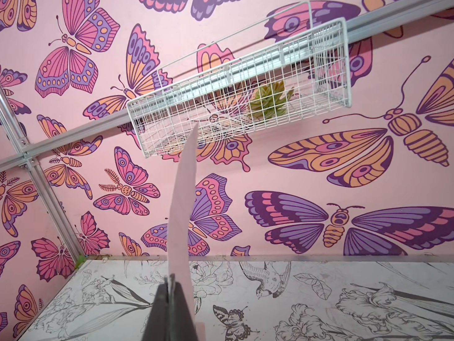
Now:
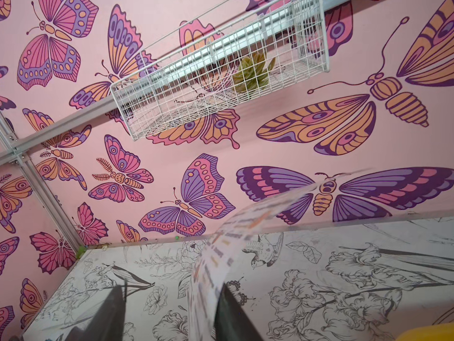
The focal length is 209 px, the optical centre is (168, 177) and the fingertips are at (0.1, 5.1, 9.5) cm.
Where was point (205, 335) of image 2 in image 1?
out of view
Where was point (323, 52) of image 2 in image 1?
[345, 87]
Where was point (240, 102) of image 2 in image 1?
[256, 129]
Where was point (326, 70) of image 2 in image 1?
[348, 106]
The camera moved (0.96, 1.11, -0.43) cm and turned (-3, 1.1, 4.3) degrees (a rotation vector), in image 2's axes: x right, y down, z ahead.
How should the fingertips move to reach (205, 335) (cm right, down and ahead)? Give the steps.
Same point in image 1: out of view, so can't triangulate
Depth by eye ≈ 7.7 cm
Right of the camera ≈ 1.4 cm
Down from the camera ≈ 5.4 cm
Offset = (right, down, depth) - fingertips = (1.4, 5.4, 7.7) - (0.1, 5.1, 9.5) = (1.3, 0.3, -1.8) cm
Would closing now pinch that exact spot? yes
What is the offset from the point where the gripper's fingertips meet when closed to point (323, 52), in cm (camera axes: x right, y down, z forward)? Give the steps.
Same point in image 1: (345, 87)
Lens distortion: small
Corrected for the turn = (345, 87) rotated by (3, -1.1, -4.3) degrees = (335, 62)
Disparity in x = 335 - 323 = 12 px
Pixels from centre = 335 - 168 = 167 px
Depth = (focal length · move right - pixels from centre · move ahead) / disparity = (209 · 0.96 - 167 · (-0.43)) / 12 = (200.64 - (-71.81)) / 12 = 272.45 / 12 = 22.7 cm
Right of the camera ≈ 16.9 cm
Down from the camera ≈ -12.5 cm
Offset = (right, down, depth) - fingertips = (16.9, -12.5, 22.7) - (0.1, 5.1, 9.5) = (16.8, -17.6, 13.2) cm
Would closing now pinch that exact spot? no
